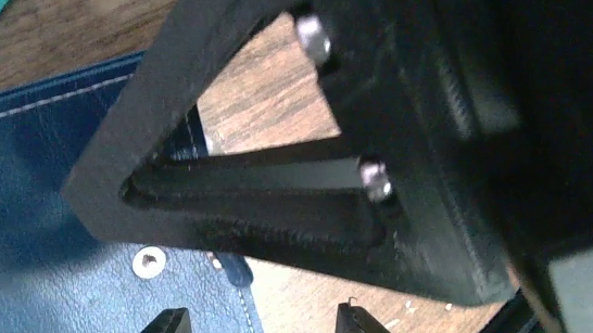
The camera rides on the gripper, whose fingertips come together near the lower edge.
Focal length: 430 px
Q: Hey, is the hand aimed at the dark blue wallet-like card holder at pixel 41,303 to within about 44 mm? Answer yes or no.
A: No.
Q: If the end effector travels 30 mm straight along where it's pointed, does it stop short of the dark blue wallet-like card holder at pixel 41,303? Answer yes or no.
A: No.
